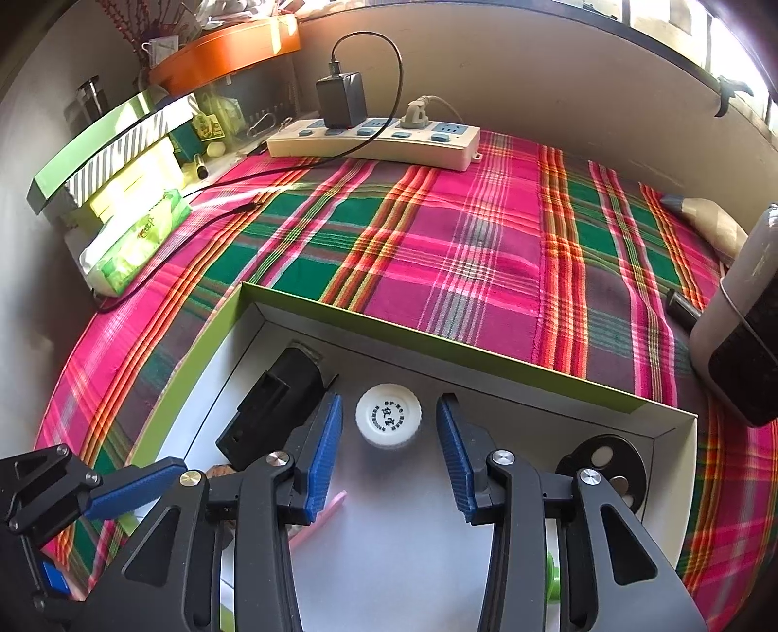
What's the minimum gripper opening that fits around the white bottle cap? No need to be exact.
26 millimeters or so.
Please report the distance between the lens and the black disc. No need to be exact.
Estimated at 87 millimeters.
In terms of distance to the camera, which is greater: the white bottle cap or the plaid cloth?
Probably the plaid cloth.
